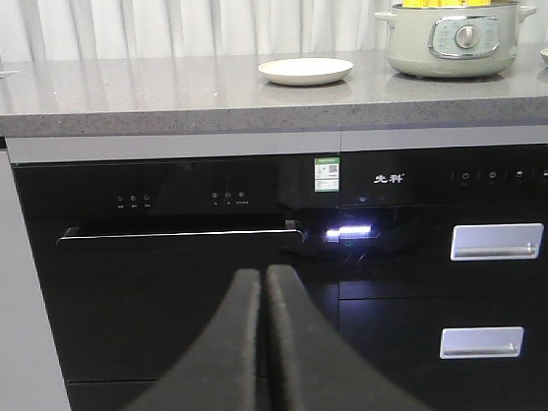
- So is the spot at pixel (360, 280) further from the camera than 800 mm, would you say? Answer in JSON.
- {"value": true}
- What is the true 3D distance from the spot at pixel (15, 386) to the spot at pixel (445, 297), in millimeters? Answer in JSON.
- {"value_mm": 917}
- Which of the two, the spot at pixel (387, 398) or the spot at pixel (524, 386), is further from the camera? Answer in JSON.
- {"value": "spot at pixel (524, 386)"}
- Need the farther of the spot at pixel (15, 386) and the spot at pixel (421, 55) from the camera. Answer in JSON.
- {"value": "spot at pixel (15, 386)"}
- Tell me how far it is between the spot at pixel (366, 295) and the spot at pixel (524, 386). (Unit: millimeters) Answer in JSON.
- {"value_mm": 430}
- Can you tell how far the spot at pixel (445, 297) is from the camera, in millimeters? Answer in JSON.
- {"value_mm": 990}
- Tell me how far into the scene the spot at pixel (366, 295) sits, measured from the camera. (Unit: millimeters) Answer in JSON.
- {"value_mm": 985}
